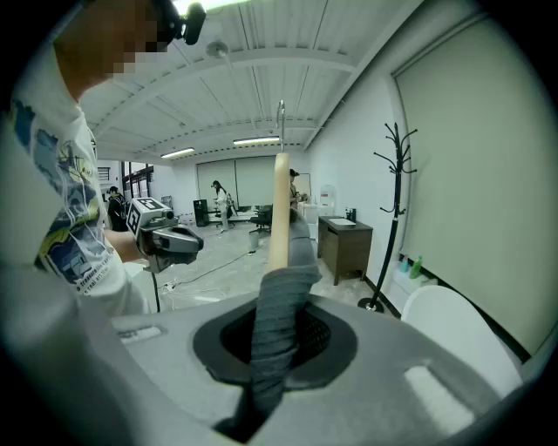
Q1. What's the as-the-crow-flies distance from the spot at x=368, y=303 to the coat rack located at x=397, y=212? [centimetres]
A1. 100

Q2. Would you say the spot at x=356, y=144 lies more than 65 centimetres from where the camera is?
A2. yes

Q3. What depth would a depth sensor at the camera report for the coat rack located at x=397, y=212? [centimetres]
A3. 84

Q4. Please report how much more distance separates the camera from the spot at x=254, y=140 than from the spot at x=235, y=272. [centimetres]
A4. 107

Q5. Tell me: the spot at x=231, y=235 or the spot at x=368, y=303, which is nearer the camera?
A5. spot at x=368, y=303

Q6. How far is the spot at x=350, y=145 from the spot at x=235, y=272? [centimetres]
A6. 267

Q7. Taking depth into account, what's the distance between the spot at x=231, y=235 and the spot at x=254, y=140? [centimetres]
A7. 260

